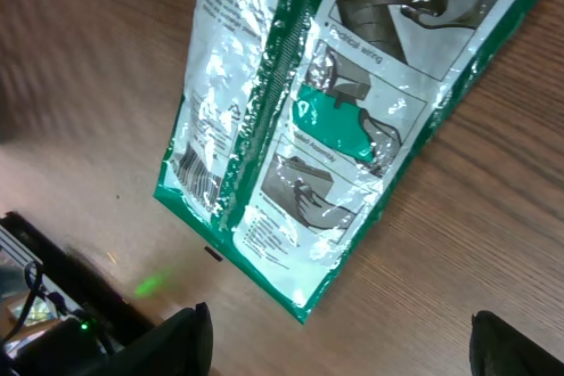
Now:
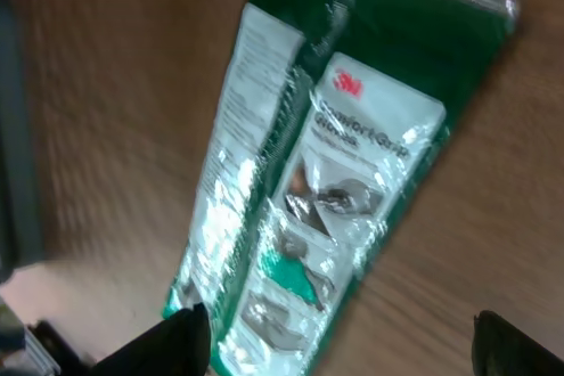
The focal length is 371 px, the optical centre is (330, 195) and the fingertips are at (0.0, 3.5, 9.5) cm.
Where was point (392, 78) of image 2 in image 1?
out of view
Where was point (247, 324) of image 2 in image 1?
[271, 198]
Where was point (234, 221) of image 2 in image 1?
[252, 56]
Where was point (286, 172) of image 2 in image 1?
out of view
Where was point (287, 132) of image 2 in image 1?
out of view
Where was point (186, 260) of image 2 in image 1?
[182, 121]
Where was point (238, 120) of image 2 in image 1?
out of view
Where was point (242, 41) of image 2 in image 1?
out of view
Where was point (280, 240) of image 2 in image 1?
[330, 74]
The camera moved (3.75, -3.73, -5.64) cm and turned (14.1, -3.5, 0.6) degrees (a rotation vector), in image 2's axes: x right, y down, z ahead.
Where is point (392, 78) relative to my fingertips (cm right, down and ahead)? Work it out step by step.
Match in image 1: out of view, so can't triangulate
Estimated depth ≈ 17.4 cm
Right of the camera = (x - centre x) · depth / focal length = (392 - 330) · 17.4 / 371 = 2.9 cm
Down from the camera = (y - centre y) · depth / focal length = (78 - 195) · 17.4 / 371 = -5.5 cm
From the fingertips = (right, down, depth) - fingertips = (2.9, -5.5, 17.4) - (0.0, 3.5, 9.5) = (2.9, -9.0, 7.9) cm
If I closed now, would that point be between the fingertips? no
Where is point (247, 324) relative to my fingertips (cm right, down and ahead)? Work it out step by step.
Match in image 1: (271, 198)
Lens distortion: small
With the camera's turn undone = (271, 198) rotated by (-14.1, 3.5, -0.6) degrees = (293, 292)
Disparity in x = 293 - 247 = 46 px
Pixels from centre = 293 - 330 = -37 px
Depth = (focal length · move right - pixels from centre · move ahead) / disparity = (371 · 3.75 - (-37) · (-5.64)) / 46 = (1391.25 - 208.68) / 46 = 1182.57 / 46 = 25.7 cm
Right of the camera = (x - centre x) · depth / focal length = (247 - 330) · 25.7 / 371 = -5.7 cm
Down from the camera = (y - centre y) · depth / focal length = (324 - 195) · 25.7 / 371 = 8.9 cm
From the fingertips = (right, down, depth) - fingertips = (-5.7, 8.9, 25.7) - (0.0, 3.5, 9.5) = (-5.7, 5.4, 16.2) cm
If I closed now, would that point be between the fingertips? no
